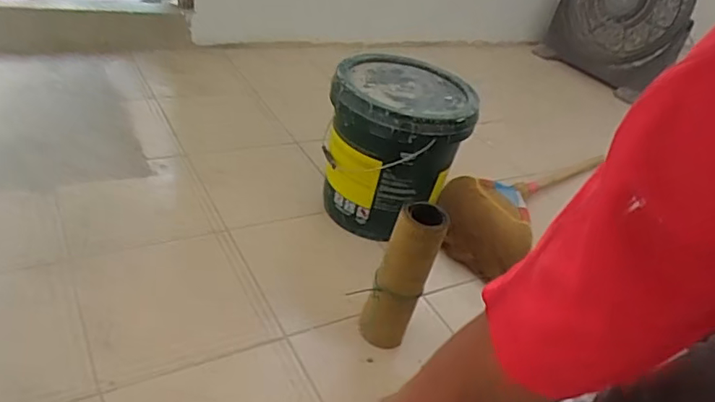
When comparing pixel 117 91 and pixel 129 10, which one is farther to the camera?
pixel 129 10

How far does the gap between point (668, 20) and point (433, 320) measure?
204.6cm

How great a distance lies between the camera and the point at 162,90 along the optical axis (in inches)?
68.82

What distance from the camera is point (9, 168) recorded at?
4.129 feet

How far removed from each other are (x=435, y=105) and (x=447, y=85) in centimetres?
12.0

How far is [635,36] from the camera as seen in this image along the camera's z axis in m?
2.405

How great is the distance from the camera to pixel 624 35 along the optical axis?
242.2cm

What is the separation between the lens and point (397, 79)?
4.069ft

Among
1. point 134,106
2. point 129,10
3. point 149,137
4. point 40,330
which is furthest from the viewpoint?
point 129,10

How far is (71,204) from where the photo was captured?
1.188 m

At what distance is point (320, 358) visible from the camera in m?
0.959

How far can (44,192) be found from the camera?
122.9 cm

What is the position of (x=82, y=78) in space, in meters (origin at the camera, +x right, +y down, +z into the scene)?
(-0.874, -0.389, 1.740)

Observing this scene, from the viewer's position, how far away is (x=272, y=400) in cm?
87.7

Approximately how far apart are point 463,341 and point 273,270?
2.668 ft

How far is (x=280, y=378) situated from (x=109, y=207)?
584 millimetres

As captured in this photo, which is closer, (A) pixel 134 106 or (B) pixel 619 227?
(B) pixel 619 227

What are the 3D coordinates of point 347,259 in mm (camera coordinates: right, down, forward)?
(-22, 126, 1193)

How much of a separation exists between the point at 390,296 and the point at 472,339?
57.0 centimetres

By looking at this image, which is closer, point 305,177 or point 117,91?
point 305,177

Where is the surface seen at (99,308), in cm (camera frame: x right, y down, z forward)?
(-44.4, 18.5, 94.4)

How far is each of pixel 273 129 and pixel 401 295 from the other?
2.992ft

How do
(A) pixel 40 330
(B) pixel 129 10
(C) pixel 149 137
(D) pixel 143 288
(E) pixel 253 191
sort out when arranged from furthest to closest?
(B) pixel 129 10 → (C) pixel 149 137 → (E) pixel 253 191 → (D) pixel 143 288 → (A) pixel 40 330
